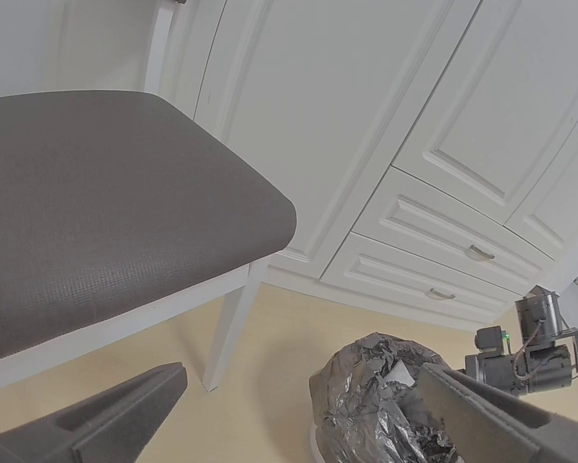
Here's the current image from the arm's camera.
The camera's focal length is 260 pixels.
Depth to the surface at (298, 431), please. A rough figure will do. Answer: 17 in
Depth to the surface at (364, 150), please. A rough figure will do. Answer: 19 in
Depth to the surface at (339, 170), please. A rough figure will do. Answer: 20 in
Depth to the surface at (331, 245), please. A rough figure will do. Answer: 25 in
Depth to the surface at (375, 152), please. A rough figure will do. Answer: 19 in
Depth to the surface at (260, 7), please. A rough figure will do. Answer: 14 in
